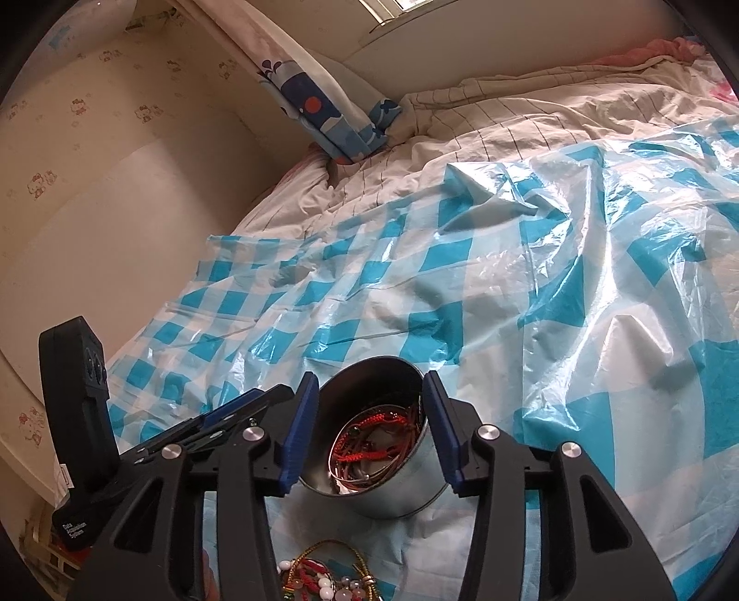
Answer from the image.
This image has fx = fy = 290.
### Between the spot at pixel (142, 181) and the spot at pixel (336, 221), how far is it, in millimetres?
779 millimetres

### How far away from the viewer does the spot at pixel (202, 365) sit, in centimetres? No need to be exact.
43 centimetres

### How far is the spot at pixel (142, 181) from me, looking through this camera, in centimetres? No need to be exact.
68 centimetres

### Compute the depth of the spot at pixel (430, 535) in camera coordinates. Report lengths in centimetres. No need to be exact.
12 centimetres

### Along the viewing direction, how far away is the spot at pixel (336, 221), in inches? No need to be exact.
23 inches

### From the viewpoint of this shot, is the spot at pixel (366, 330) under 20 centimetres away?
no

